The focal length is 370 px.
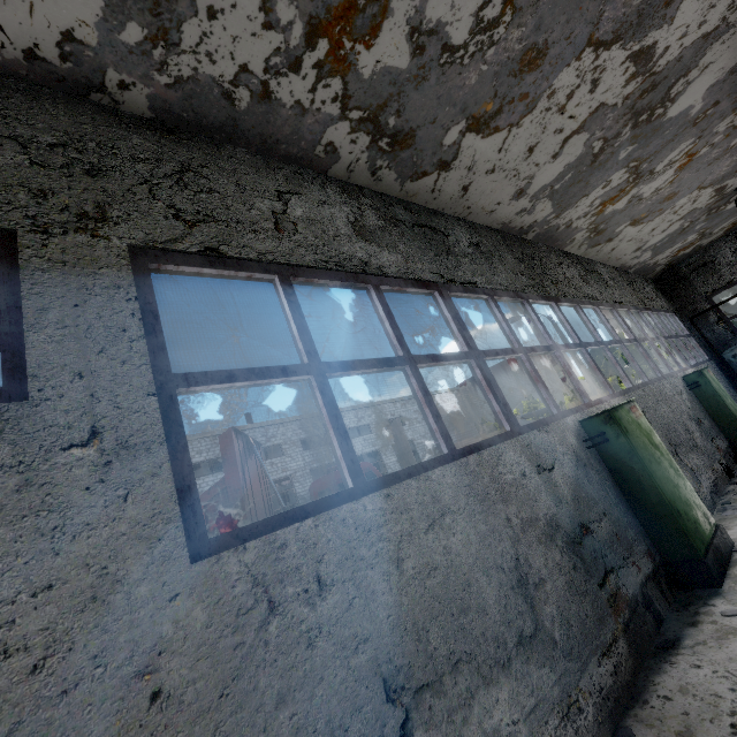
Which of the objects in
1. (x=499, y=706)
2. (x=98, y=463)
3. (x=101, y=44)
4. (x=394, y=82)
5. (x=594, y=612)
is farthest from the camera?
(x=394, y=82)

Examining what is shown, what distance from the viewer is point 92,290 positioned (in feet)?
8.71

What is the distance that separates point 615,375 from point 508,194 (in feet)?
165

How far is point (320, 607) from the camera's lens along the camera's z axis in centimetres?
245

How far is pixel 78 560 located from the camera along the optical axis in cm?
193

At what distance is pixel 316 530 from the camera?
2.69 m

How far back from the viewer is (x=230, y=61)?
3.69 m

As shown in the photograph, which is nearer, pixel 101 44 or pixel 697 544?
pixel 101 44

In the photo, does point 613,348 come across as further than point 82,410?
Yes

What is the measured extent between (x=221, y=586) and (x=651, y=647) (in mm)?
4790

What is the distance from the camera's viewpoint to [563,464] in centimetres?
496

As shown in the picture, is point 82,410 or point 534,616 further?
point 534,616

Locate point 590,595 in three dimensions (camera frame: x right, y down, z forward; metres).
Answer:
(2.38, 2.45, 3.96)

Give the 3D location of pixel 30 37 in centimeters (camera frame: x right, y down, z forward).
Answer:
(-279, -273, 304)

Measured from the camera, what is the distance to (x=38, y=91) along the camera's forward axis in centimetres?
326

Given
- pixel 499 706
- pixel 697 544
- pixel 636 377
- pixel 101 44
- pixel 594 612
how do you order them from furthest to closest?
pixel 636 377, pixel 697 544, pixel 594 612, pixel 101 44, pixel 499 706

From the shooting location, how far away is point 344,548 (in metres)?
2.74

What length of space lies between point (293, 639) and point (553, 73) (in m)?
7.24

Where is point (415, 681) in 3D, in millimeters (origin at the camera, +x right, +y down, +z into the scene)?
(322, 2161, 2547)

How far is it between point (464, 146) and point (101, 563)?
6.63 m

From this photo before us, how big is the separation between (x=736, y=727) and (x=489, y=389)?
3473 millimetres

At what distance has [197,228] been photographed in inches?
137

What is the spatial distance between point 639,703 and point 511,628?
1.56m
